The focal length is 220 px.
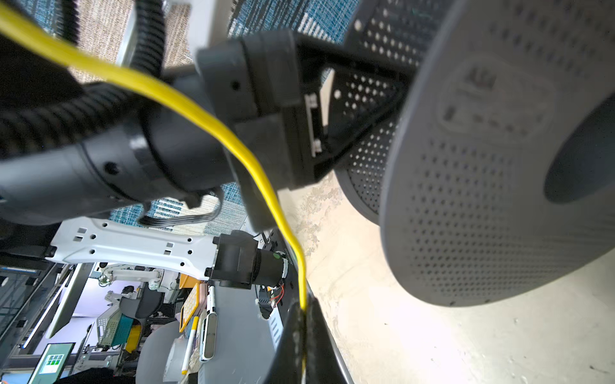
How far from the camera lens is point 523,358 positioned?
0.162 meters

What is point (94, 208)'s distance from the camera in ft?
0.307

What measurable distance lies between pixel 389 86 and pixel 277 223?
90mm

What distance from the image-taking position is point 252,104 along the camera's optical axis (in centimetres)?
6.5

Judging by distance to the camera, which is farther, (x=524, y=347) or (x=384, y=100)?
(x=524, y=347)

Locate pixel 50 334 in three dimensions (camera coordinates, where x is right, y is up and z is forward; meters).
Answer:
(-0.717, -0.385, 0.609)

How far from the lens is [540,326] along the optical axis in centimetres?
16.0

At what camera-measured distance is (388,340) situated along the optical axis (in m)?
0.243

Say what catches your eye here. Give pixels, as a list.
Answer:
- thin yellow cable (213, 122)

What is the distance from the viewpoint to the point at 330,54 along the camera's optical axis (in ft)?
0.296

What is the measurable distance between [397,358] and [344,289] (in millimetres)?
97

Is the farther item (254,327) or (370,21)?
(254,327)

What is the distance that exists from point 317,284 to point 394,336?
0.464ft

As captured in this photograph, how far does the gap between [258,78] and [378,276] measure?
0.895 feet

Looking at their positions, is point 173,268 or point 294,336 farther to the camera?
point 173,268

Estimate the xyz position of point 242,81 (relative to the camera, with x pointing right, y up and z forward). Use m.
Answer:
(-0.017, 0.029, 0.061)

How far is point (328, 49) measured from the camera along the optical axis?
0.286 ft

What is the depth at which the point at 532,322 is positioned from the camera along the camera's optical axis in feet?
0.536
